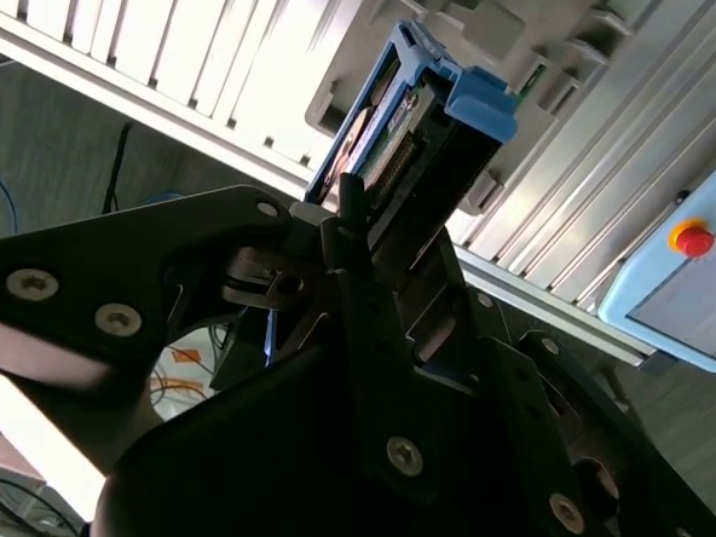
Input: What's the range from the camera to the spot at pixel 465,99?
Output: Approximately 11.6 centimeters.
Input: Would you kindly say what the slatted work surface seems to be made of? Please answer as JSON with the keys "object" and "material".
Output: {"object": "slatted work surface", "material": "metal, probably aluminium"}
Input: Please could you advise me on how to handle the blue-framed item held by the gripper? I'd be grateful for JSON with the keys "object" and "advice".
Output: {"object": "blue-framed item with exposed electronics", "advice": "Hold it gently by its outer frame, avoid touching or squeezing the exposed circuitry, and take care not to drop it."}
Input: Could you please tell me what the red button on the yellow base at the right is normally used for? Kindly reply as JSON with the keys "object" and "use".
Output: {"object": "red button on a yellow base", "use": "It looks like an emergency stop, which is normally pressed to halt a machine quickly."}
